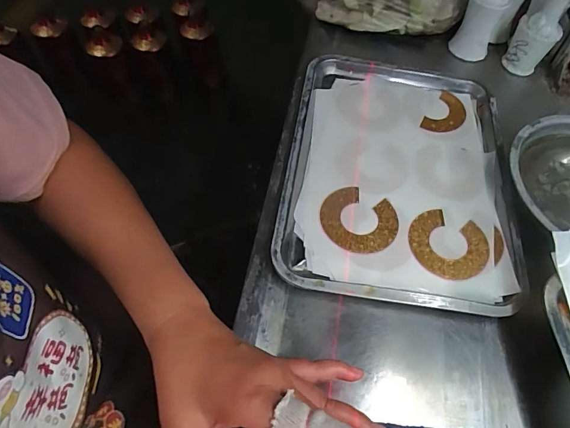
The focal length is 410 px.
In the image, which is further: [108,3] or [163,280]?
[108,3]

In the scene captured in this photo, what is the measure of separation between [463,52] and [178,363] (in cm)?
59.3

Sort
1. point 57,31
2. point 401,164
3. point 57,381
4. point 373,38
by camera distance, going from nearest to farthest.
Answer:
point 57,381, point 401,164, point 373,38, point 57,31

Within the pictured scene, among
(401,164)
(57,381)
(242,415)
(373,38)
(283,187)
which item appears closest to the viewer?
(242,415)

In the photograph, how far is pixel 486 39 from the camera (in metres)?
0.59

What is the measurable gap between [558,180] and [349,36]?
36.6 centimetres

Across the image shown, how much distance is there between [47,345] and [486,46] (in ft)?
2.16

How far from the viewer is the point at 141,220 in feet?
1.15

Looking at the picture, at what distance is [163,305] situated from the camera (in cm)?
29.7

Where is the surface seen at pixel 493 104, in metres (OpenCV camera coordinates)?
(0.284, -0.149, 0.531)

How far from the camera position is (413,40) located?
61.8 cm

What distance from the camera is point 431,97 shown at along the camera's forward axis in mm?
550

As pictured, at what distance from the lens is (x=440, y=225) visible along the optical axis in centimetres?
44.1

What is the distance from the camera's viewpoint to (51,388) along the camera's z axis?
10.77 inches

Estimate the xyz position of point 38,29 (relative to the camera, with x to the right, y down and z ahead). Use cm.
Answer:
(-56.8, -42.7, 99.6)

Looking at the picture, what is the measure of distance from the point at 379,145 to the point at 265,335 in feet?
0.88

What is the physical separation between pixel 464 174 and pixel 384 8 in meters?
0.30

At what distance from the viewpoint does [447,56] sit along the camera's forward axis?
0.63 meters

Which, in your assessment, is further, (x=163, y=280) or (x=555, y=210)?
(x=555, y=210)

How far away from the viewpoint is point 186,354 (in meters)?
0.27

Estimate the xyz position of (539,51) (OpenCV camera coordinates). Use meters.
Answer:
(0.368, -0.235, 0.557)

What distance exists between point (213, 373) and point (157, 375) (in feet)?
0.13

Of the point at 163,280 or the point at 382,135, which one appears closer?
the point at 163,280
